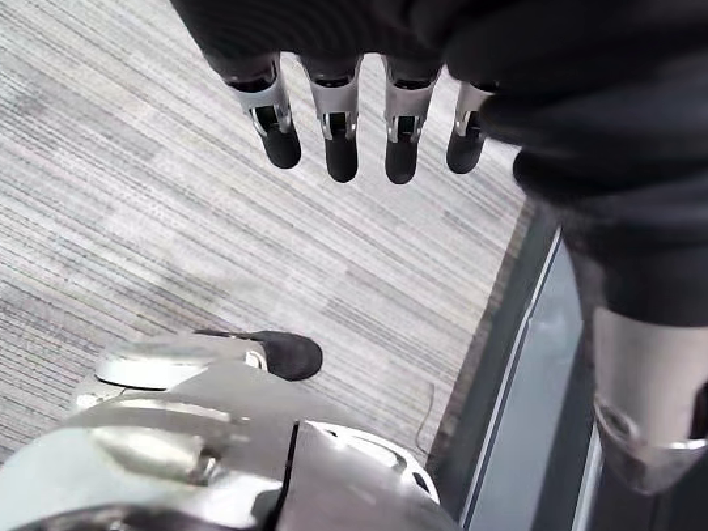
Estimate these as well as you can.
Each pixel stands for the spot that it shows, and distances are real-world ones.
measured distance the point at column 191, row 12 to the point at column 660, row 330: 107 mm
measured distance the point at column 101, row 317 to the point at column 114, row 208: 140 mm
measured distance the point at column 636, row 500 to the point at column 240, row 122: 811 mm
